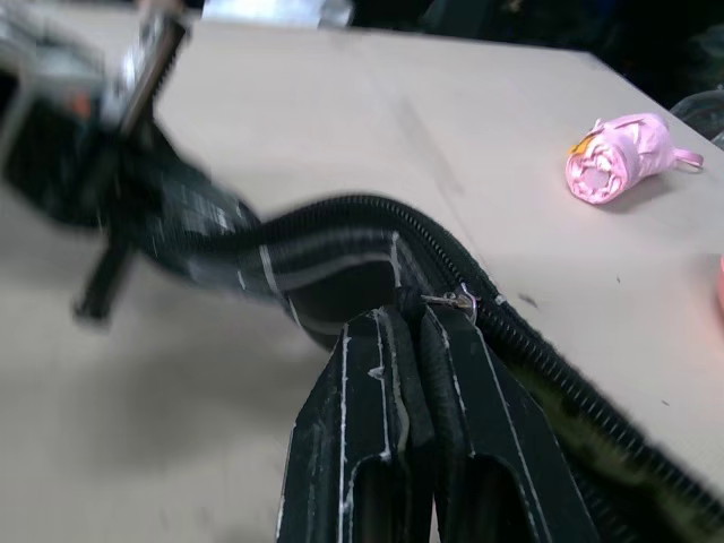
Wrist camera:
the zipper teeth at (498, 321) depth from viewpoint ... 8.9 centimeters.
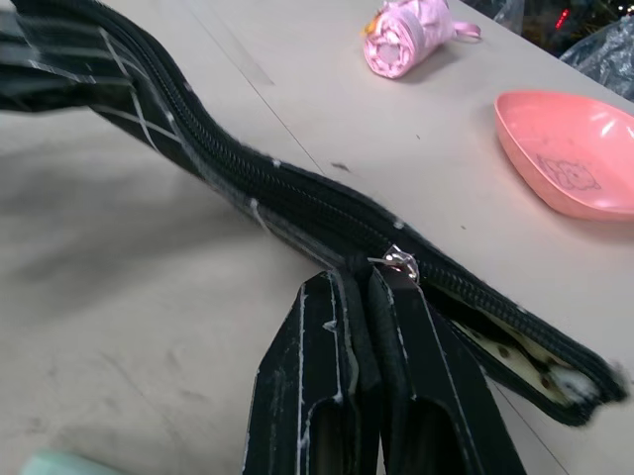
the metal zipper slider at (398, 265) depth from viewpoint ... 9.5 centimeters.
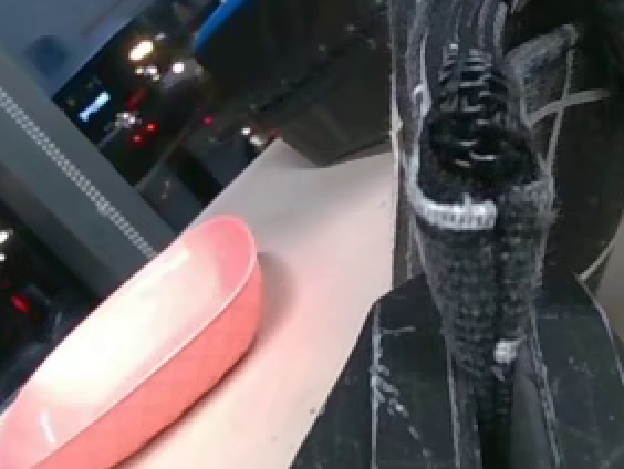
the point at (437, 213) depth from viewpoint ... 6.8 centimeters.
